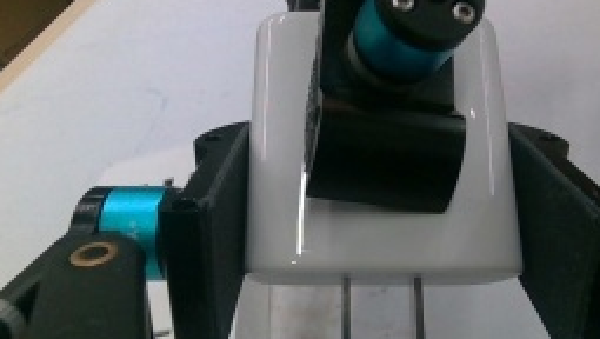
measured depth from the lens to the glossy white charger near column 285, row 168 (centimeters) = 8.3
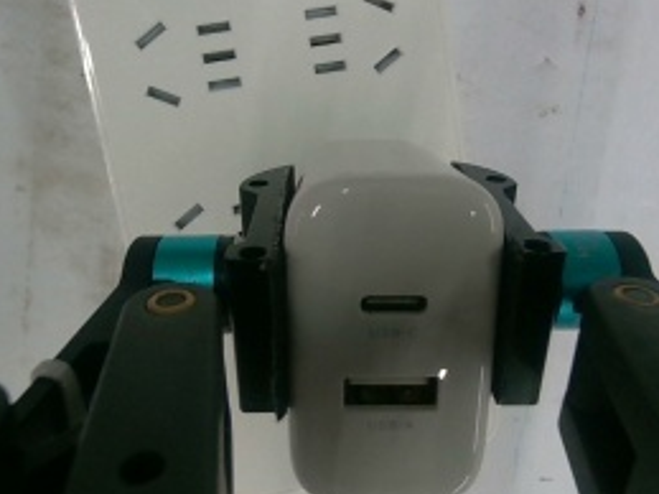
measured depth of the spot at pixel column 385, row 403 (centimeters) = 9.0
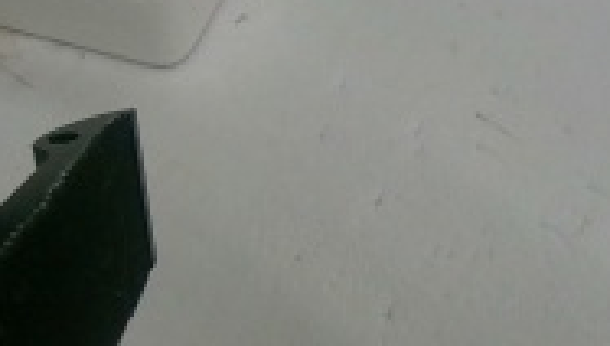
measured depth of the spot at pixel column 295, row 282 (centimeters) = 18.7
